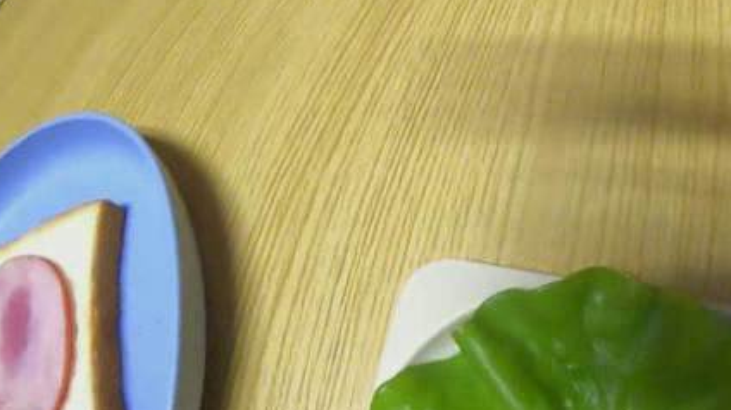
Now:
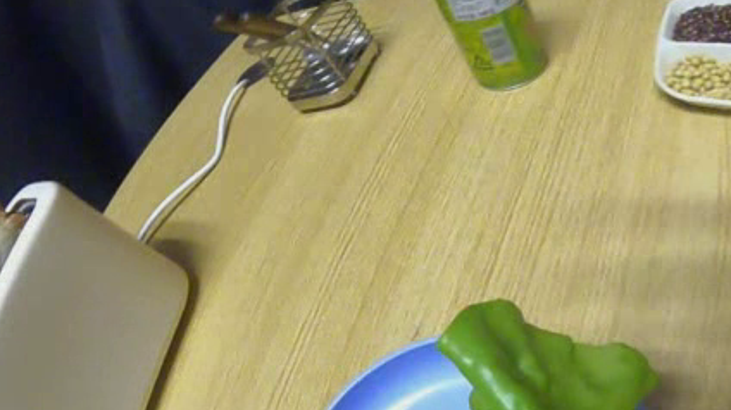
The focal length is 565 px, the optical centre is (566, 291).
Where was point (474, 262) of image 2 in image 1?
[117, 65]
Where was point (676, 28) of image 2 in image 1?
out of view
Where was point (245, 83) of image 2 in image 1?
out of view
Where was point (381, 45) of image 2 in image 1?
out of view
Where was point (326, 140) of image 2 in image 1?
out of view
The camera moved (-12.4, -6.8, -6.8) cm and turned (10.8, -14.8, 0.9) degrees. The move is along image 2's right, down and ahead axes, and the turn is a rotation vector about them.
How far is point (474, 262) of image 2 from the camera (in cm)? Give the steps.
Match in image 1: (117, 65)
Lens distortion: too large to triangulate
Depth ~ 35.7 cm
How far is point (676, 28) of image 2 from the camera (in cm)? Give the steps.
Match in image 1: out of view, so can't triangulate
Depth ~ 41.9 cm
